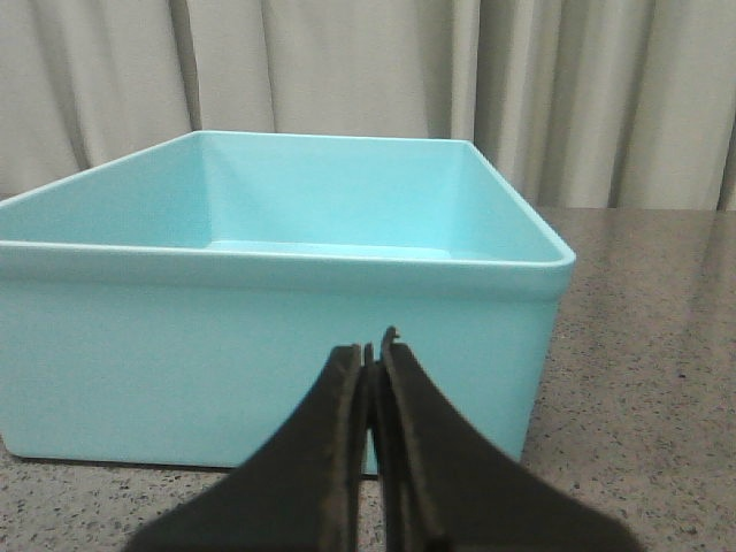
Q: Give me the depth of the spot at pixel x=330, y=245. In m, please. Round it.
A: Around 0.51m
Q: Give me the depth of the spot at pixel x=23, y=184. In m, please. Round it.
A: Around 0.68m
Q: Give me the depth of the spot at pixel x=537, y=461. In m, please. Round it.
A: Around 0.25m
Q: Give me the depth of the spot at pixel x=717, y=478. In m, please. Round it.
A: Around 0.24m
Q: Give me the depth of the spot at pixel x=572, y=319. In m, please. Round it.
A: Around 0.39m
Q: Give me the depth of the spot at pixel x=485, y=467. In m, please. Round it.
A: Around 0.07m
